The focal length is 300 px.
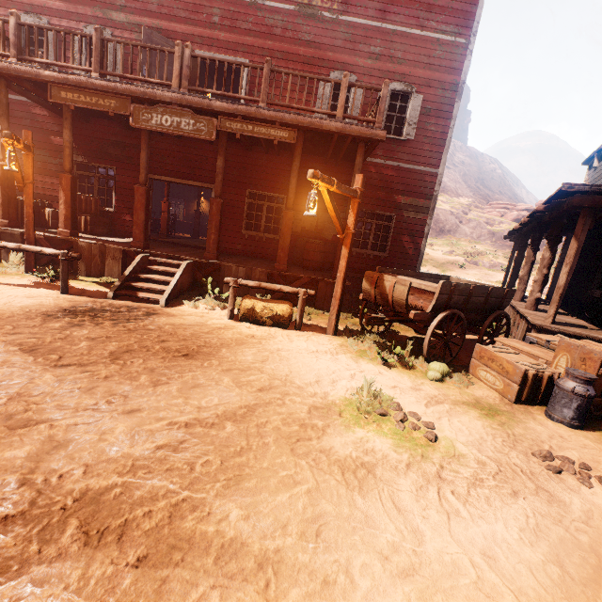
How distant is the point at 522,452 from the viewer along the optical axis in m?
3.44

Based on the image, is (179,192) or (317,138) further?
(179,192)

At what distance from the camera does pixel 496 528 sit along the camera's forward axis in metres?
2.39

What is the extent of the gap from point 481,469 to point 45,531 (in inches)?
140

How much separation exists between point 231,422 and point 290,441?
643mm

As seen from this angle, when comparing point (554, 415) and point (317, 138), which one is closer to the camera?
point (554, 415)

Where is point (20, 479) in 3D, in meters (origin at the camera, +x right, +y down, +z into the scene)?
(-1.99, 1.27, 2.14)

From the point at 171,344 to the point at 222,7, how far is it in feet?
36.3

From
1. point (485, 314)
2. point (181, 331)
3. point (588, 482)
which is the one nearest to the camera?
point (588, 482)

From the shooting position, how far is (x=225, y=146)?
793 centimetres

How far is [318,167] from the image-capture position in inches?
416

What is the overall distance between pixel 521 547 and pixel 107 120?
13.9m

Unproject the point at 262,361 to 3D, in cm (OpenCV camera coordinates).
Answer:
(-60, 96, 477)

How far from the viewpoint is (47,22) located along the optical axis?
9.58 meters

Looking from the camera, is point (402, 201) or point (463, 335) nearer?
point (463, 335)

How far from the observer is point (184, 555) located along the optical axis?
183cm

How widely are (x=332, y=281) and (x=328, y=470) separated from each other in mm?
6092

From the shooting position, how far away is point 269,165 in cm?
1052

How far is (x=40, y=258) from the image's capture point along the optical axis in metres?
8.50

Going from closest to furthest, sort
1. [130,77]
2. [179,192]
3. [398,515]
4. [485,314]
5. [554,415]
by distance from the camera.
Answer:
[398,515], [554,415], [485,314], [130,77], [179,192]

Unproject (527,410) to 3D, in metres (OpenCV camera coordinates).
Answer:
(3.39, 1.64, 4.52)

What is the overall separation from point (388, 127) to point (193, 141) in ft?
29.3

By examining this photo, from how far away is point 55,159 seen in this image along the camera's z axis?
10.4 m
